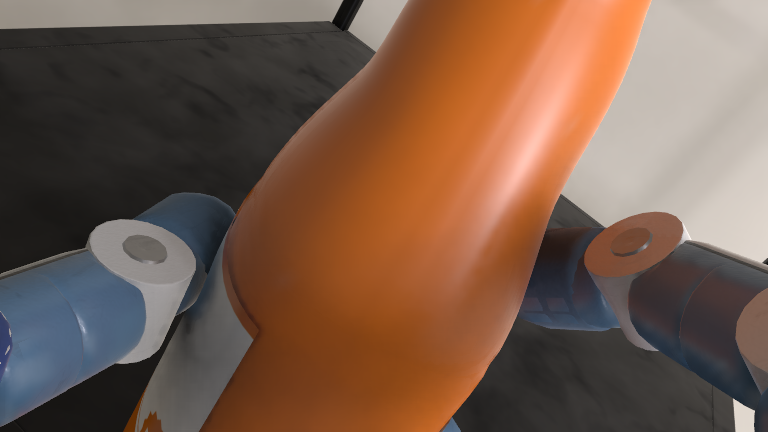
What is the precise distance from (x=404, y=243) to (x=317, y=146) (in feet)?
0.069

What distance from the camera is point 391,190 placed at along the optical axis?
0.088 metres

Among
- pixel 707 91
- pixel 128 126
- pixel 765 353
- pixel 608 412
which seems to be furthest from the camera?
pixel 707 91

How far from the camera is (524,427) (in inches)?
11.06

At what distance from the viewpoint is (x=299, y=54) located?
47.9 centimetres

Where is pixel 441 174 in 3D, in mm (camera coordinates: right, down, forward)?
(8, -6, 88)

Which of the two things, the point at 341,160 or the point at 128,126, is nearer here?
the point at 341,160

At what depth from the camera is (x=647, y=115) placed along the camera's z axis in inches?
23.68

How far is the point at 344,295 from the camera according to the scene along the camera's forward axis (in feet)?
0.287

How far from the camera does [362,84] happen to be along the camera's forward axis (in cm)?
10.0

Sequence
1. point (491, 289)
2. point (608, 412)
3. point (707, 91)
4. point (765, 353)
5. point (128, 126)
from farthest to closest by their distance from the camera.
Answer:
point (707, 91) → point (608, 412) → point (128, 126) → point (491, 289) → point (765, 353)

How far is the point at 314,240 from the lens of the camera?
8.9 cm

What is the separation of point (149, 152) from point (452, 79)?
0.235m

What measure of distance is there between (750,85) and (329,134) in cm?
57.4

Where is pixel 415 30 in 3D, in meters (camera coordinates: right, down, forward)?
(0.005, -0.027, 0.094)

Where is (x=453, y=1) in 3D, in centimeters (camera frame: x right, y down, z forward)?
(1.0, -3.0, 9.2)

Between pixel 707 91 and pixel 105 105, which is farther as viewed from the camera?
pixel 707 91

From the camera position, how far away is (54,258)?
3.54 inches

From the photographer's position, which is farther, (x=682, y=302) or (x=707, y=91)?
(x=707, y=91)

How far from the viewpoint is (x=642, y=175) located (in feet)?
2.026

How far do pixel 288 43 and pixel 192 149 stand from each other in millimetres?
198

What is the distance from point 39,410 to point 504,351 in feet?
0.681
